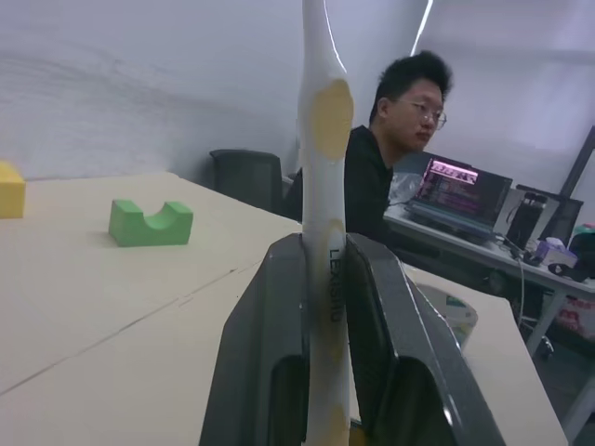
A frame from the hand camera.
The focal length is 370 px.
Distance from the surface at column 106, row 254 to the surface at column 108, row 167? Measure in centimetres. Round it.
36 cm

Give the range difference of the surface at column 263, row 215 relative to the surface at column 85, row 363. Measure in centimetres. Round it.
53 cm

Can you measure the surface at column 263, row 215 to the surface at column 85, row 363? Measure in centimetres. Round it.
55 cm

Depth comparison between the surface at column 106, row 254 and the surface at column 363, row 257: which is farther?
the surface at column 106, row 254

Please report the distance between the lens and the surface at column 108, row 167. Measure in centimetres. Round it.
72 cm

